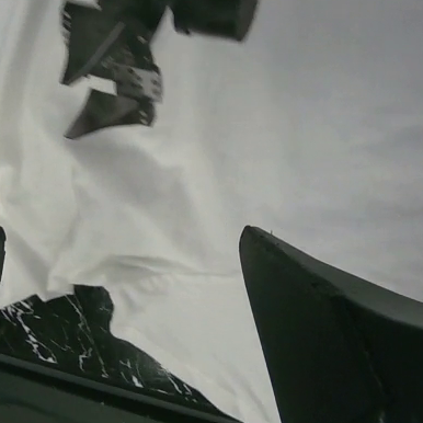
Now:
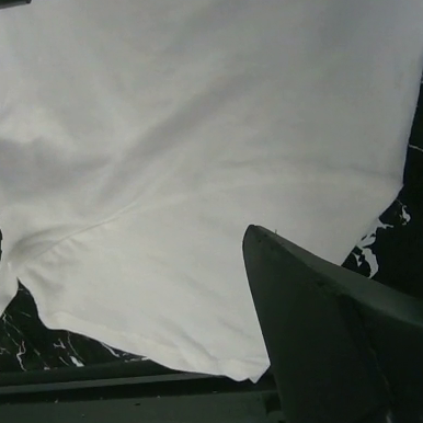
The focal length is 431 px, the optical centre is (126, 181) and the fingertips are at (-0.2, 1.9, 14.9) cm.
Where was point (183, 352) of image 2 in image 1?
[240, 401]
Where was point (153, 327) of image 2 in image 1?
[220, 371]
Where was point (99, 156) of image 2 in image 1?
[235, 211]
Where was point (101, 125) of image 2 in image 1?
[250, 182]
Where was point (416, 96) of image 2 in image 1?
out of view
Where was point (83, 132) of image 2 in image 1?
[230, 180]
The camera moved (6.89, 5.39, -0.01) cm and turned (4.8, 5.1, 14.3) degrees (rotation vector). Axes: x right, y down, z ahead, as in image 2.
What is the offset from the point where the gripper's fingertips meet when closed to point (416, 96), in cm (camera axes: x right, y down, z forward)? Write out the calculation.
Same point in image 1: out of view, so can't triangulate
Estimated depth ≈ 19.2 cm
Right of the camera ≈ 13.2 cm
Down from the camera ≈ -3.8 cm
From the fingertips = (right, down, depth) − fingertips = (13.2, -3.8, 19.2) − (-0.2, 1.9, 14.9) = (13.4, -5.7, 4.3) cm
Between the fingers? no
